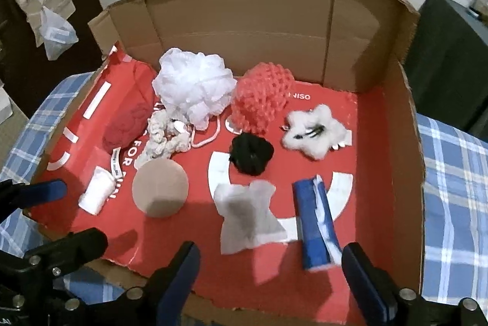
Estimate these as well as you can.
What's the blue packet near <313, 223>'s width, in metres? Something like 0.029 metres.
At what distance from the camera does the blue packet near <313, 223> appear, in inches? Looks like 7.2 inches.
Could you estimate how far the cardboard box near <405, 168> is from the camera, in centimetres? I'd say 15.7 centimetres.
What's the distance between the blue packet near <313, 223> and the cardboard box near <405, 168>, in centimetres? Approximately 8.3 centimetres.
